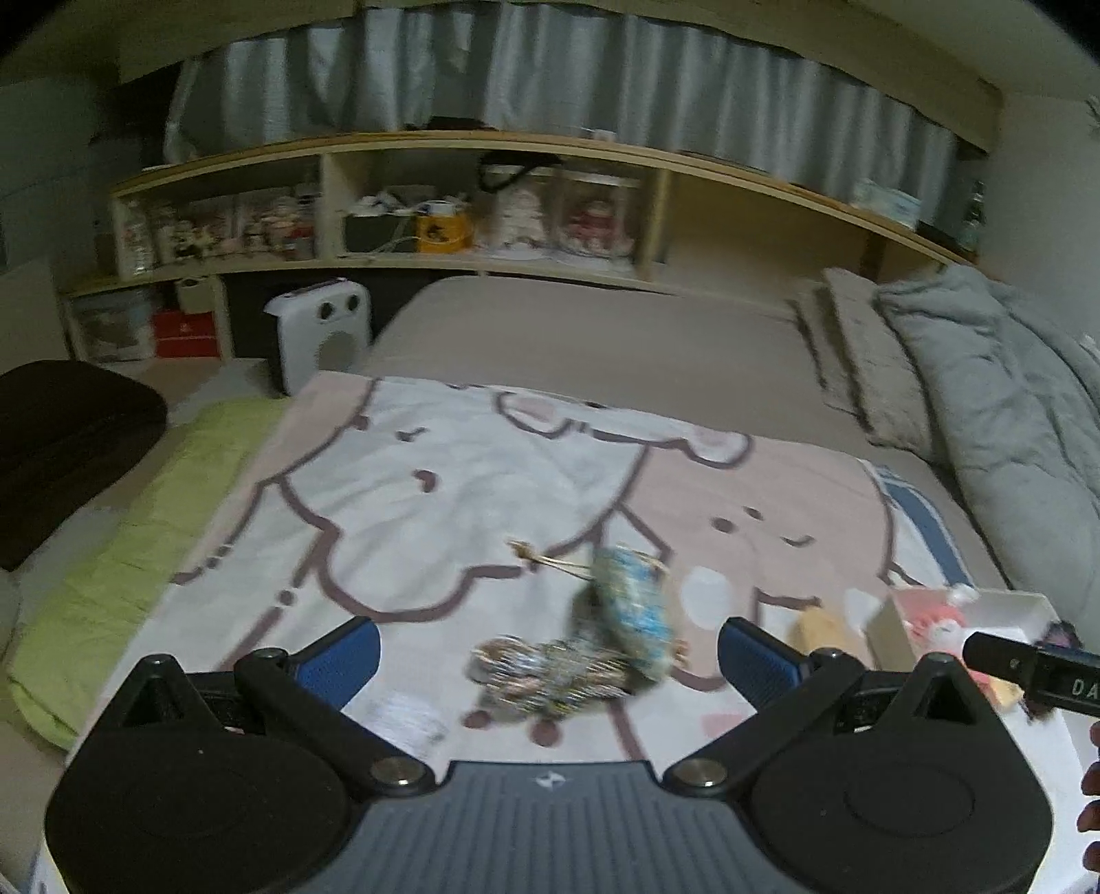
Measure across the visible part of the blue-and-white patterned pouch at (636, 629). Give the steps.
Physical size ≈ 8.5 cm
Endpoints: (624, 546), (643, 678)
Size in pixels = √((643 − 624)² + (678 − 546)²) = 133 px
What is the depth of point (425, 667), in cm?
31.3
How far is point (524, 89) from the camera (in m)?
0.953
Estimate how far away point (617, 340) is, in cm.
79.3
